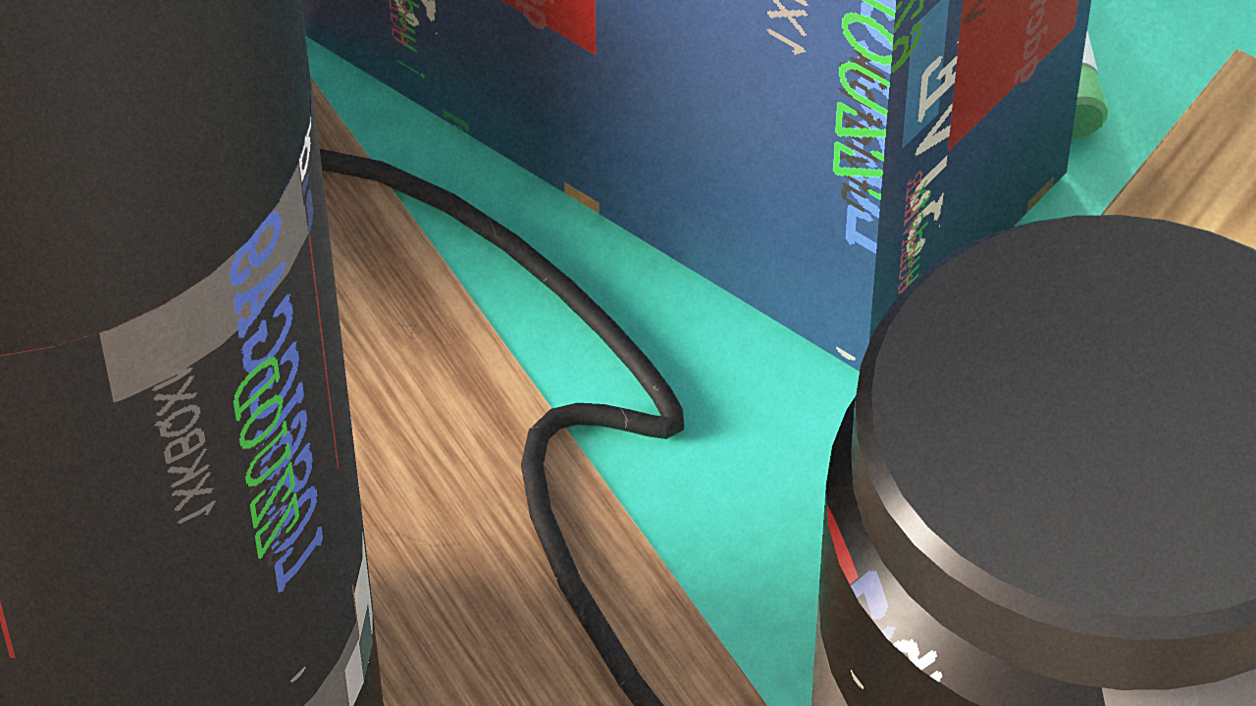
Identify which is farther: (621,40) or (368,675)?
(621,40)

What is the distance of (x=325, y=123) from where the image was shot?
59.7cm

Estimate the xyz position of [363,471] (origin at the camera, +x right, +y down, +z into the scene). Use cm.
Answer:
(-4.4, 2.0, 54.6)

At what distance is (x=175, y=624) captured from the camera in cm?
41.6

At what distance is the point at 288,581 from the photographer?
0.429 m

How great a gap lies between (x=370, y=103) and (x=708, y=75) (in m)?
0.091

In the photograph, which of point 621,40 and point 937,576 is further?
point 621,40

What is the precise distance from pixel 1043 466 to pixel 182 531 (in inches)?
4.23

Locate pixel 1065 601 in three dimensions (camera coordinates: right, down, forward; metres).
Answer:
(0.053, 0.030, 0.398)

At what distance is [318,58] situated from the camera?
608 mm

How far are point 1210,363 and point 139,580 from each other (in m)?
0.139

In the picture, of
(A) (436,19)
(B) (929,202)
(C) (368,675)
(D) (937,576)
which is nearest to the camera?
(D) (937,576)

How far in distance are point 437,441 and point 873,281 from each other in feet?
0.255

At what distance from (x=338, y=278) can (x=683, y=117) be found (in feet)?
0.233

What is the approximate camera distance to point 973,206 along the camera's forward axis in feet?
1.830

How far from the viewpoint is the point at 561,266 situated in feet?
1.886

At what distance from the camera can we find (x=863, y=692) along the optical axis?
0.434 metres

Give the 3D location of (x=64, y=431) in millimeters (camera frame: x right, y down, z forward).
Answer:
(-65, 9, 381)

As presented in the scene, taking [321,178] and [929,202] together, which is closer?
[321,178]

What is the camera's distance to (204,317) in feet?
1.246

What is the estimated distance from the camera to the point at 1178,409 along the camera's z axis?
1.366ft

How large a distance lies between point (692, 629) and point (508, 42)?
0.110 metres

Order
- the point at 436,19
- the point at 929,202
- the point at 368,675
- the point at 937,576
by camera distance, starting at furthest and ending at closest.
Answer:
1. the point at 436,19
2. the point at 929,202
3. the point at 368,675
4. the point at 937,576
